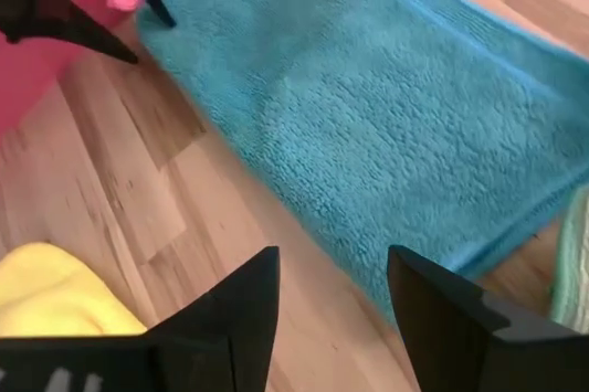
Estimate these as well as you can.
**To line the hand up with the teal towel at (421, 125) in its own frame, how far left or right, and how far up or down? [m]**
right: 0.052, up: 0.027

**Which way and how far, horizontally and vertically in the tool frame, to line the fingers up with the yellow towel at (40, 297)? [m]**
left: 0.169, down: 0.074

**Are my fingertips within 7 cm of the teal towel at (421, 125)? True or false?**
false

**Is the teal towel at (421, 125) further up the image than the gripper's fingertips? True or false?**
true

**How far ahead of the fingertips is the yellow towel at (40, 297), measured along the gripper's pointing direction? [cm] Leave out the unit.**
8.3

